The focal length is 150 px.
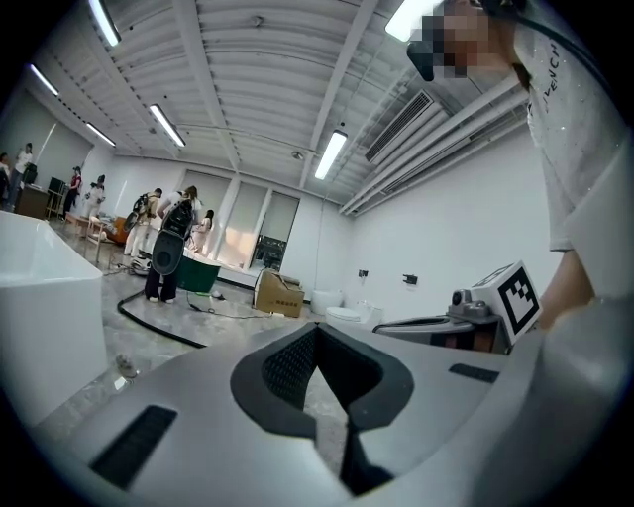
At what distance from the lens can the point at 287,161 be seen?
2.887m

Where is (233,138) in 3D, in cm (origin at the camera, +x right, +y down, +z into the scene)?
(-163.8, -224.4, 233.9)

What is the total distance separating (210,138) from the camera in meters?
2.348

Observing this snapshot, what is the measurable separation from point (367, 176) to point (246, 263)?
10.730ft

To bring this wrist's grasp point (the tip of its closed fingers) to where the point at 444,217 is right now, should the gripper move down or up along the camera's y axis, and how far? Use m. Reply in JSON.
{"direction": "up", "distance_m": 0.439}

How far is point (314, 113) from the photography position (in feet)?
5.396

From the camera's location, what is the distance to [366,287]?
2553mm

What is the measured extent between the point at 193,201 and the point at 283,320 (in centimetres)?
200.4

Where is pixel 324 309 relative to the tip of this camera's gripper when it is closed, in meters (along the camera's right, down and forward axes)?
(0.168, 1.141, 2.803)

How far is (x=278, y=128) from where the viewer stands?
2.021 meters

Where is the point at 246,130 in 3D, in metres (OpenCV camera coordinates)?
(-1.254, -2.180, 2.125)

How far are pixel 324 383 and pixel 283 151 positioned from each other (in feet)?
11.492

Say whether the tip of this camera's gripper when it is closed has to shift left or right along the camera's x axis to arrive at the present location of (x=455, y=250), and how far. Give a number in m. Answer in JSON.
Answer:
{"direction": "right", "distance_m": 1.404}

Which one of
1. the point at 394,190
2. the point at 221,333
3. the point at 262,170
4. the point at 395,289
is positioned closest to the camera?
the point at 221,333

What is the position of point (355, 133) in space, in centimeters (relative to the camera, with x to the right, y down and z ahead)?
(57.3, -171.4, 181.4)

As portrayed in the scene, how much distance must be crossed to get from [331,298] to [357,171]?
8.453 feet

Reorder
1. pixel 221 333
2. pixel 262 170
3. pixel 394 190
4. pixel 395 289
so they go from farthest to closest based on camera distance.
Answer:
pixel 262 170 → pixel 394 190 → pixel 395 289 → pixel 221 333

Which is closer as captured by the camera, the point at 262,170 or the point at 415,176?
the point at 415,176

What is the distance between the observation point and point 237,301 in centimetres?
229.4

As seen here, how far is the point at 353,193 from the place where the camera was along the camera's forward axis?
3439 millimetres

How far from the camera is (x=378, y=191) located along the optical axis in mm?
2500

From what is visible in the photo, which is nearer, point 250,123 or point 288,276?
point 250,123

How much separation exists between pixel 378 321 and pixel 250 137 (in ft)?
12.288

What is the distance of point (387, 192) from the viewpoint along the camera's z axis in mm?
2520

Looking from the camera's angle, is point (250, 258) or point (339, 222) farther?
point (339, 222)

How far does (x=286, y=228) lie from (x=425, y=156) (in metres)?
3.135

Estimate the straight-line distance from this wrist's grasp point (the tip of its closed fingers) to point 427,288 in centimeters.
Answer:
181.6
